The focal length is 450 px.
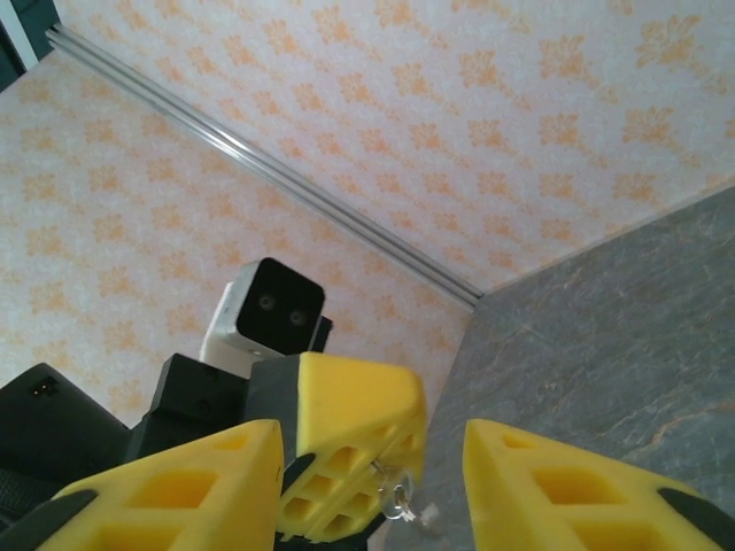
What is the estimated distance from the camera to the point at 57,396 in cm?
20.0

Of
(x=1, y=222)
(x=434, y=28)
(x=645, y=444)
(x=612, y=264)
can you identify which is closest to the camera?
(x=645, y=444)

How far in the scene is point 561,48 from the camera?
0.472m

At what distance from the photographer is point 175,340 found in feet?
2.424

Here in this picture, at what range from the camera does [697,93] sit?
1.464ft

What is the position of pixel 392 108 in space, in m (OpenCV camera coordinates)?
(0.029, -0.235, 0.644)

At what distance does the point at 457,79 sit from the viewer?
0.559 m

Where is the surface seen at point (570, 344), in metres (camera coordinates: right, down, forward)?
(0.252, 0.093, 0.568)

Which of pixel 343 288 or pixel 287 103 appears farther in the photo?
pixel 343 288

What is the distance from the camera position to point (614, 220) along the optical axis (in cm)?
62.4

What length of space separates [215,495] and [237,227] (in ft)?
2.664

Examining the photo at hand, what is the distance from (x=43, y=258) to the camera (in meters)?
0.706

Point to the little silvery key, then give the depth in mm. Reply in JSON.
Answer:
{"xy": [396, 496], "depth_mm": 148}

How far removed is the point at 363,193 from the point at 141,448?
2.387 ft

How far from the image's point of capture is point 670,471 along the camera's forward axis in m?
0.364

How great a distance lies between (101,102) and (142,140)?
0.100 m

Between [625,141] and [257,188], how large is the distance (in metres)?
0.625

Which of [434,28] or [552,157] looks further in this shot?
[552,157]
